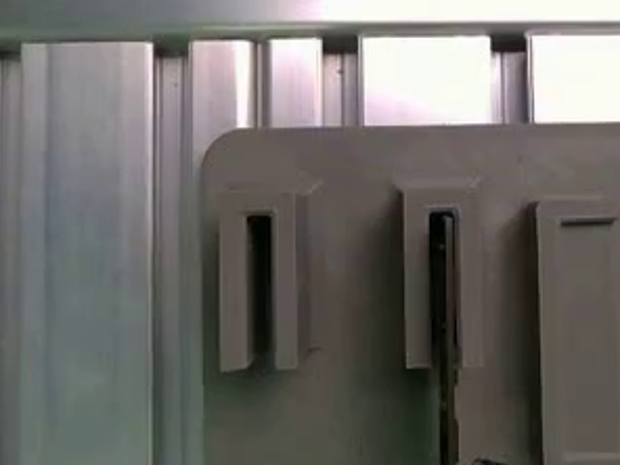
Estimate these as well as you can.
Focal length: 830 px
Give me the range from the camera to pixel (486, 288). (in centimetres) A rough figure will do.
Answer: 18 cm.
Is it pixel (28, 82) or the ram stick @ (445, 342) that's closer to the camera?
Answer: The ram stick @ (445, 342).
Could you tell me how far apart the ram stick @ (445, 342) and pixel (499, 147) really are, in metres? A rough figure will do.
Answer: 0.05 m.
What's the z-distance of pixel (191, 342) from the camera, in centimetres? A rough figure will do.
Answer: 20 cm.
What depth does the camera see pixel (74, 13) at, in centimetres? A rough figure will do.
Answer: 20 cm.
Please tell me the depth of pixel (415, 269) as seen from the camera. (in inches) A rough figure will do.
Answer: 7 in.
